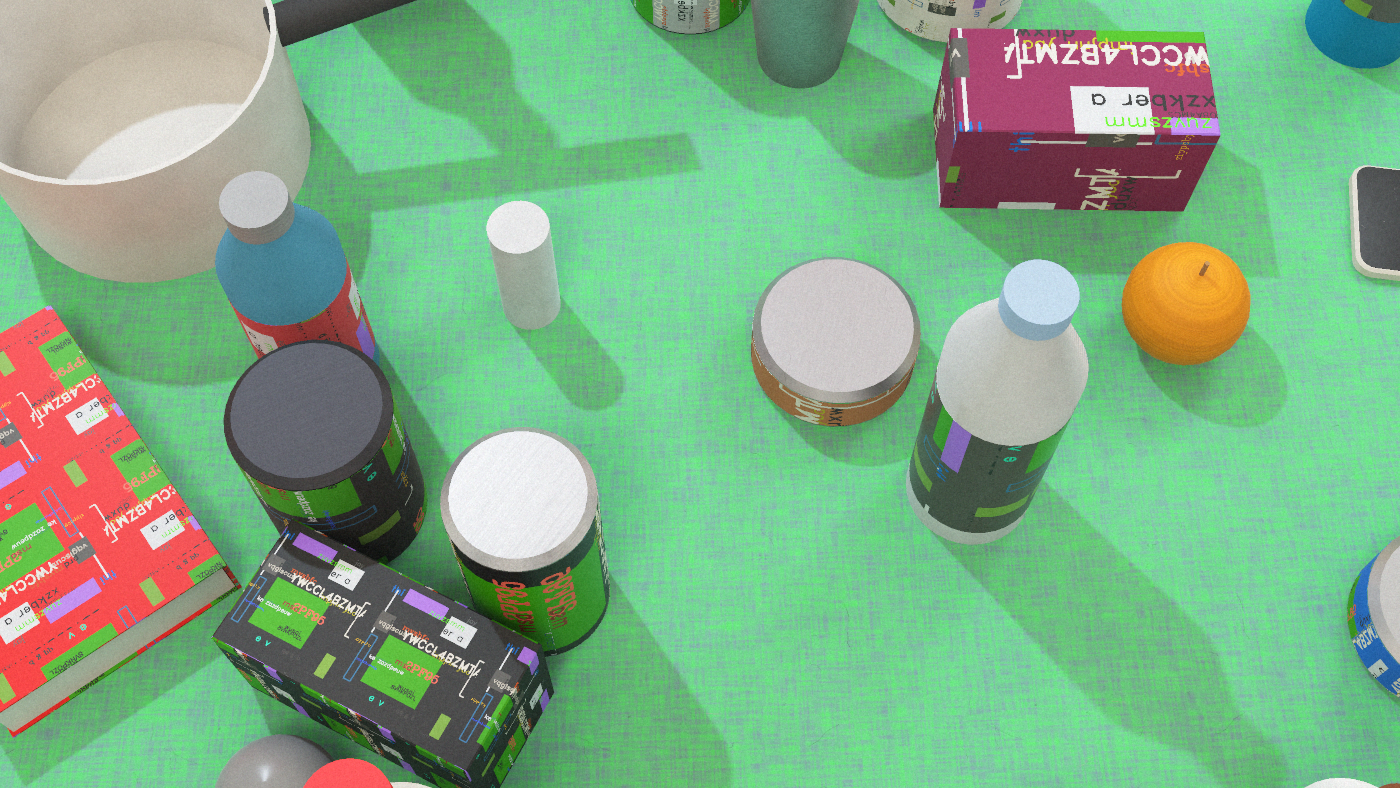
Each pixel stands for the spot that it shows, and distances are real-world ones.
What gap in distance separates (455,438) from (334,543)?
11.9 centimetres

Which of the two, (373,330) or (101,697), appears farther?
(373,330)

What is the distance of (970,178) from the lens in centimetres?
85.4

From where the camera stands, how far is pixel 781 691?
0.755m

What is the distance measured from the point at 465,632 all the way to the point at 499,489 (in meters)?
0.069

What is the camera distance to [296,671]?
0.684m

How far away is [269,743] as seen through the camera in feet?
2.277

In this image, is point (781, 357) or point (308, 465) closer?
point (308, 465)

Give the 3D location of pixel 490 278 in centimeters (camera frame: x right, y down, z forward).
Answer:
(-11.2, -6.2, 85.8)

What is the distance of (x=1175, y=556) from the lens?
2.583ft

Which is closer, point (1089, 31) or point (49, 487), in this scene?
point (49, 487)

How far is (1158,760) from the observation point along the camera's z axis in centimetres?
74.1

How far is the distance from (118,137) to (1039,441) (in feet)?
1.769

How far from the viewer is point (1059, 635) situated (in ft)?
2.522

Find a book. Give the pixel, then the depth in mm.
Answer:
(83, 530), 758 mm

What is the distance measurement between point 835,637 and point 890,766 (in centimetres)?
6.6

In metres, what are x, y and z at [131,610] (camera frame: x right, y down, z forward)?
(-0.263, 0.100, 0.740)

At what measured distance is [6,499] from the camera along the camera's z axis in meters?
0.766

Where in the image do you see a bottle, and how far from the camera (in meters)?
[286, 270], 0.719 meters
